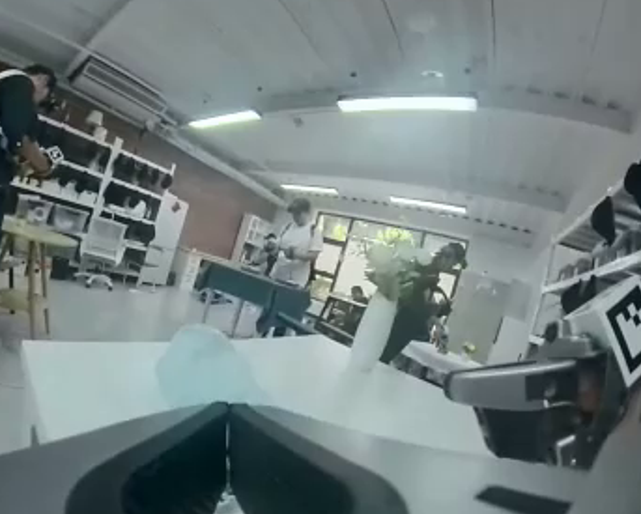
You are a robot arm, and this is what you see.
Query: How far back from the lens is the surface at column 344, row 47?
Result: 2238 mm.
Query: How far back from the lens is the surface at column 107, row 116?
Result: 2972 mm.
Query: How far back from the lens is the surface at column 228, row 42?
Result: 2279 mm.
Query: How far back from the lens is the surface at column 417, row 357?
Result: 2315 mm.
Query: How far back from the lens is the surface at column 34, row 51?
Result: 1872 mm.
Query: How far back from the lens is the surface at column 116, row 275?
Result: 3348 mm.
